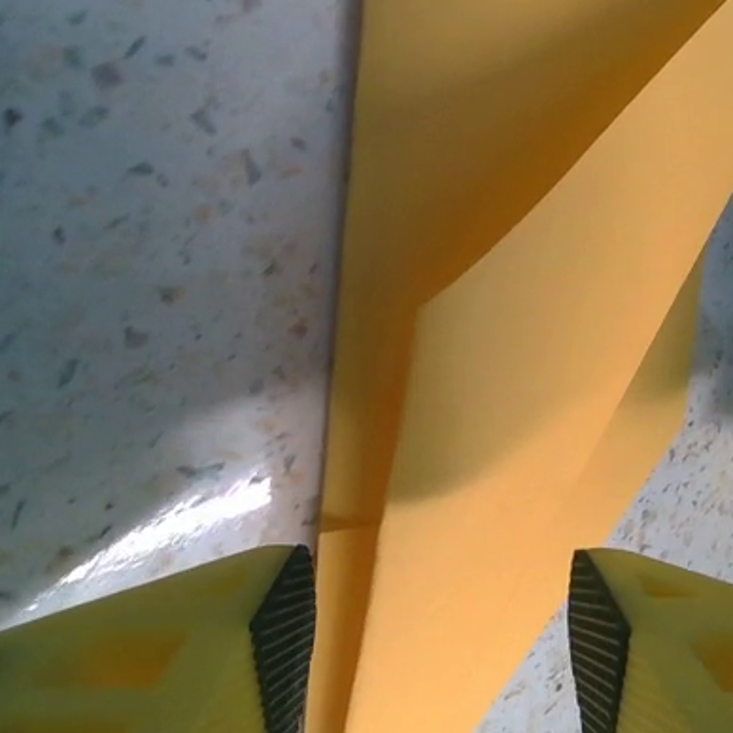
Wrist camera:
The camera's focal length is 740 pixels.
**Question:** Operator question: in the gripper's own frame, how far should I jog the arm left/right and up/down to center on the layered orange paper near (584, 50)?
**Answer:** 1.0 in right / 2.2 in up

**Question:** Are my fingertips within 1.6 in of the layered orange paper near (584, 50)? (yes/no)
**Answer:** no

